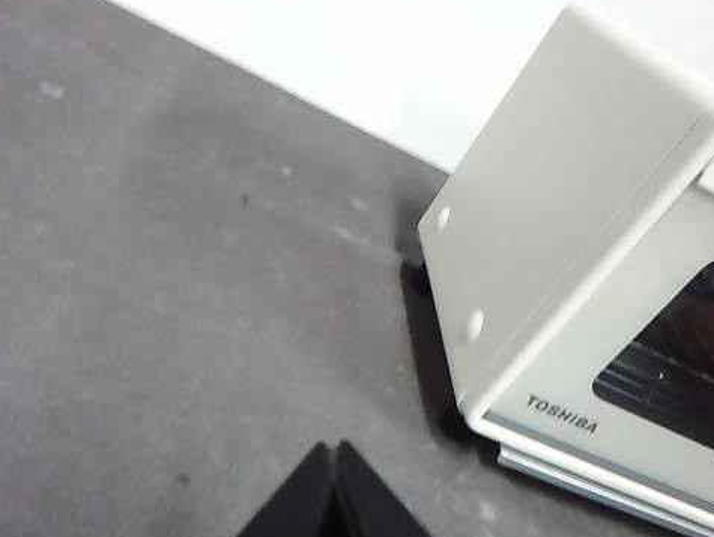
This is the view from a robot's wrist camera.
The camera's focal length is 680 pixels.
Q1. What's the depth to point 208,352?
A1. 32.5cm

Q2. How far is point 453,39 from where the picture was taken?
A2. 70.4cm

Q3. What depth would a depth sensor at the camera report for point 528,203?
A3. 36.4cm

